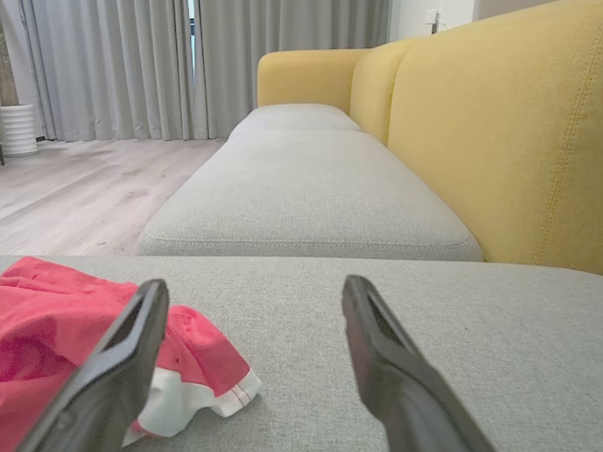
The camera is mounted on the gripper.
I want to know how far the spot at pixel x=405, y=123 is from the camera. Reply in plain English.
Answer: That's 1374 mm.
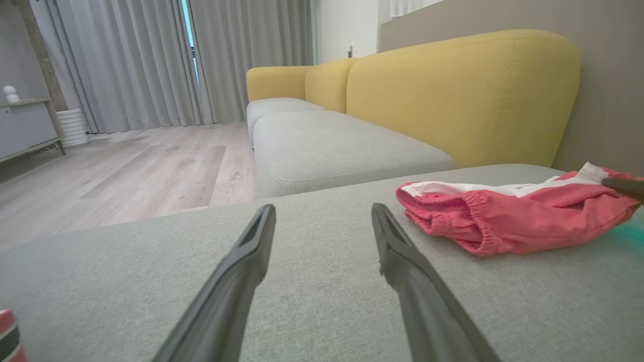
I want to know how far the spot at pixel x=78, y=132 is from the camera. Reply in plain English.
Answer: That's 2340 mm.
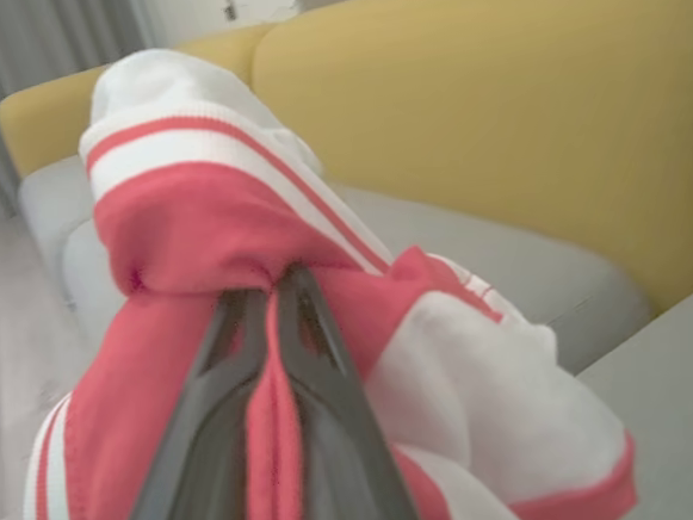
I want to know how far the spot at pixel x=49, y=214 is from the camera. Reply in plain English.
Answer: That's 1606 mm.
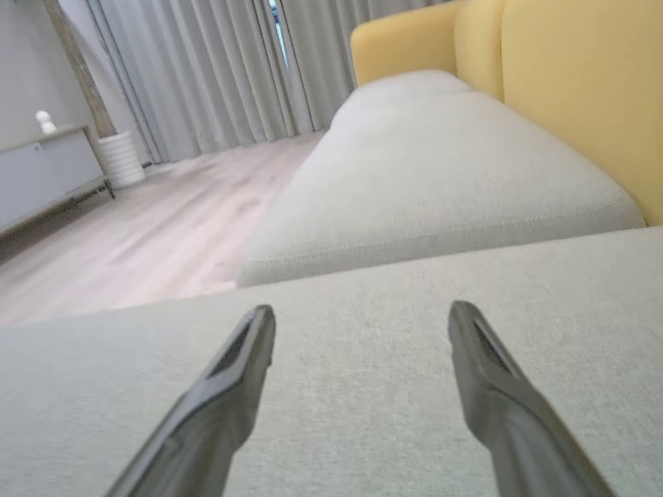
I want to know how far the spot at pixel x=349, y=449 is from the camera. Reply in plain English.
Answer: That's 210 mm.
